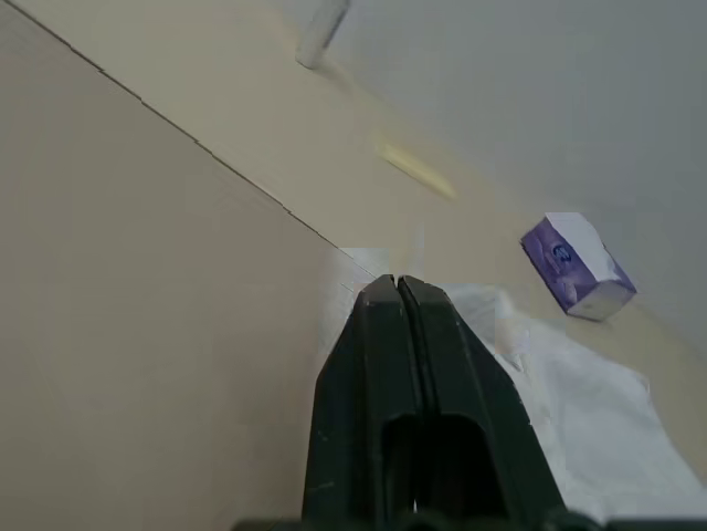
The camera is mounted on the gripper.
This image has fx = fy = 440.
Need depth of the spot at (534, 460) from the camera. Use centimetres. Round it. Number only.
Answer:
6
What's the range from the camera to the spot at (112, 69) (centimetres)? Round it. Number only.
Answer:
28
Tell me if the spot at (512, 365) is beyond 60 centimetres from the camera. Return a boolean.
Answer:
false
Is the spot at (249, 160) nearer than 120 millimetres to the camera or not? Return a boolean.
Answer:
false
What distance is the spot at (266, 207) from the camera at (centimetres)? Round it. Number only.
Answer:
28
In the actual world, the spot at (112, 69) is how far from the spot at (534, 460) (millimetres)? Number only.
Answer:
327
